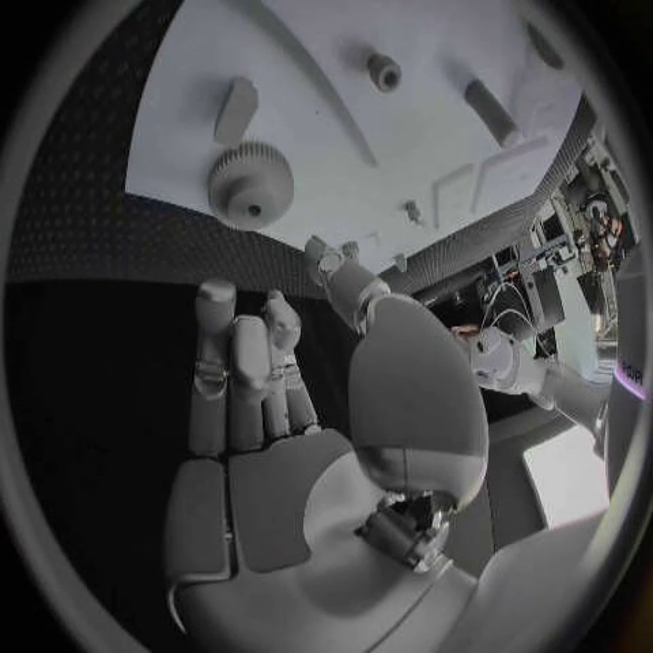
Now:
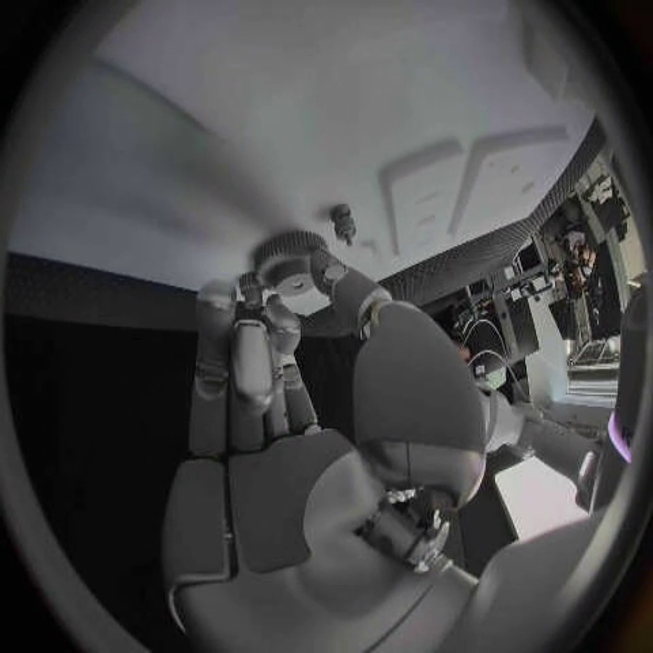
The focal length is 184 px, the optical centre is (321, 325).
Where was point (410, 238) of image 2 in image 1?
[446, 218]
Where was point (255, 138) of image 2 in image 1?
[386, 172]
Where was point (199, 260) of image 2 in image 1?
[326, 232]
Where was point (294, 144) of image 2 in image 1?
[399, 175]
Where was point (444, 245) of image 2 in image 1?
[468, 221]
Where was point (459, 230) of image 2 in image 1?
[478, 209]
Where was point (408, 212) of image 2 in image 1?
[446, 203]
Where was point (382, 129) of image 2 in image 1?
[437, 167]
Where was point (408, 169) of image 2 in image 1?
[447, 182]
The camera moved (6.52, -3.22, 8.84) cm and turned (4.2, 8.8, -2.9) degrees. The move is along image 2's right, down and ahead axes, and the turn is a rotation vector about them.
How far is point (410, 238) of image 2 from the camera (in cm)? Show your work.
Same point in image 1: (446, 218)
Lens distortion: too large to triangulate
Estimated depth ≈ 15.6 cm
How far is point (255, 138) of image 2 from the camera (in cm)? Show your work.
Same point in image 1: (386, 172)
Lens distortion: too large to triangulate
Estimated depth ≈ 5.6 cm
